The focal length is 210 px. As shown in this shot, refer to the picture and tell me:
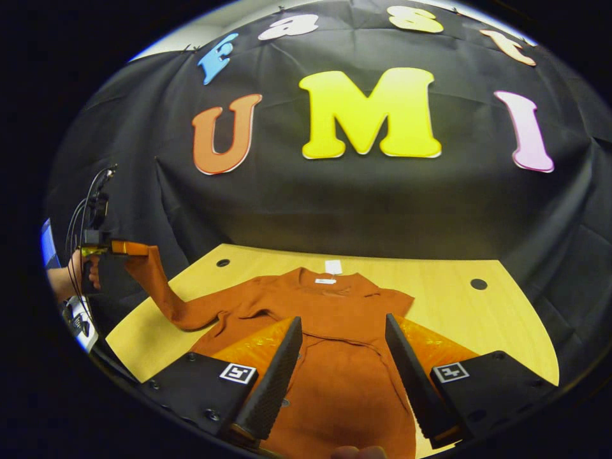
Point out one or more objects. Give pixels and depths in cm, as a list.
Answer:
- wooden tabletop [496,313]: 28.1 cm

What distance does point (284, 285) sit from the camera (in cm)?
52.9

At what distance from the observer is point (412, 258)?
1.947 feet

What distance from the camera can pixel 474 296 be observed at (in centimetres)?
36.6

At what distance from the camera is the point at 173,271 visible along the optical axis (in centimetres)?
82.5

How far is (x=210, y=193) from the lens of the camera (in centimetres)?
72.2

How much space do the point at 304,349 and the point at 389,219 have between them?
0.43 m

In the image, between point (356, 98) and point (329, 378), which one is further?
point (356, 98)

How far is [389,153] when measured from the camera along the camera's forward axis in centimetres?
44.3

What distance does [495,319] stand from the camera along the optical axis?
26.8 cm

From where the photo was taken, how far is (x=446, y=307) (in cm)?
36.4

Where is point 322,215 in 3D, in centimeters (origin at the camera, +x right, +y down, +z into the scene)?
(4.9, -4.8, 59.6)

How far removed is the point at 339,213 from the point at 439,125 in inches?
15.53

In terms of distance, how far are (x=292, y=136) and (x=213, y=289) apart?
1.817 ft

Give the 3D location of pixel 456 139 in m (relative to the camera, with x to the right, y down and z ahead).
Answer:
(0.361, -0.265, 0.360)

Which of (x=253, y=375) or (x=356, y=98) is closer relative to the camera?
(x=253, y=375)

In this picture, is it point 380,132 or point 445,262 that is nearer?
point 380,132

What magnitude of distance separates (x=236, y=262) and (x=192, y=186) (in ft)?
1.33
